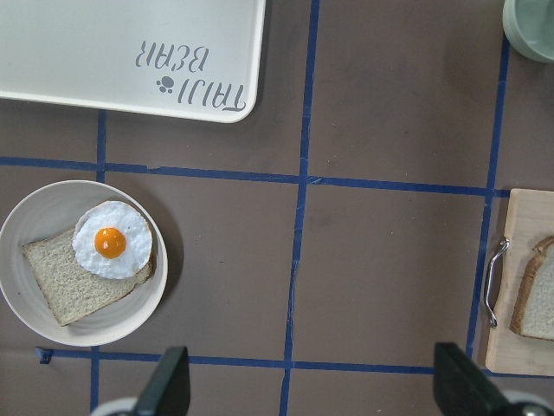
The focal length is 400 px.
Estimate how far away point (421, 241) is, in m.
0.50
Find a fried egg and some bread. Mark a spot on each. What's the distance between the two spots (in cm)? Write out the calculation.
Fried egg: pixel (112, 236), depth ≈ 45.2 cm
Bread: pixel (74, 292), depth ≈ 46.8 cm
Difference across the image ≈ 8.5 cm
Depth difference = 46.8 - 45.2 = 1.6 cm
Total distance = √(difference across the image² + depth difference²) = √(8.5² + 1.6²) = 8.6 cm
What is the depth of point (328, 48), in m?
0.47
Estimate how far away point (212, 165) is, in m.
0.48
